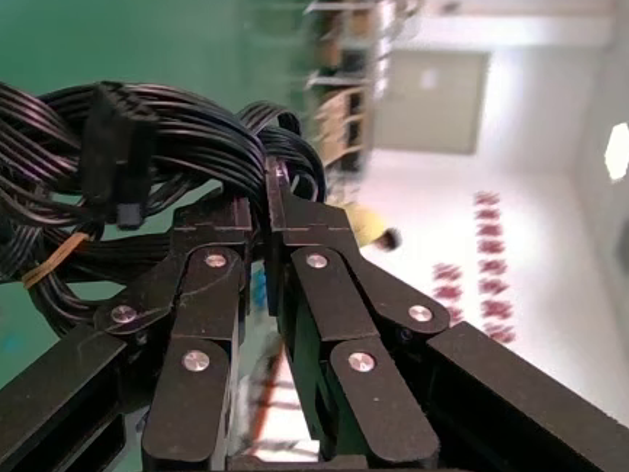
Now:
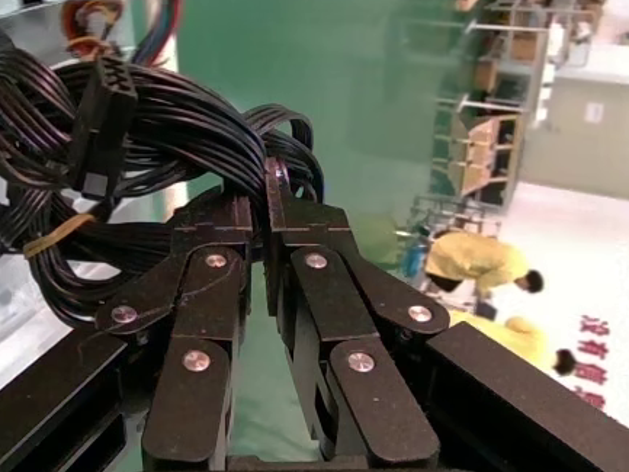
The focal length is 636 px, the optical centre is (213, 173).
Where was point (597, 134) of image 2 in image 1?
[433, 99]
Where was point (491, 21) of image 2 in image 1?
[330, 0]
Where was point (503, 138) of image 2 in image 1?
[353, 110]
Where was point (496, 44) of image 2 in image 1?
[335, 22]
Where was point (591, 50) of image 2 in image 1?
[420, 22]
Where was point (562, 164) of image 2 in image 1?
[407, 129]
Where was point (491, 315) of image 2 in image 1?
hidden
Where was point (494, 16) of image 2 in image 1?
out of view
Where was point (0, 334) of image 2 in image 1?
out of view
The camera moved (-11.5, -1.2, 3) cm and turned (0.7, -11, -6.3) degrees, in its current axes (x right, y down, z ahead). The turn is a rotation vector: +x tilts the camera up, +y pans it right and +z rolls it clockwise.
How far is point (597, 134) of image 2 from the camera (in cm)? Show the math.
Match in image 1: (433, 99)
Lens distortion: small
Without the rotation = (433, 99) rotated by (-0.7, 11, 6.3) degrees = (588, 134)
Shift in x = 588 - 597 = -9 px, too small to triangulate
Estimated depth: about 733.4 cm
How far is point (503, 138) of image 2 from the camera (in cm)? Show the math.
Match in image 1: (353, 110)
Lens distortion: small
Without the rotation = (353, 110) rotated by (-0.7, 11, 6.3) degrees = (494, 138)
Shift in x = 494 - 503 = -9 px, too small to triangulate
Estimated depth: about 751.5 cm
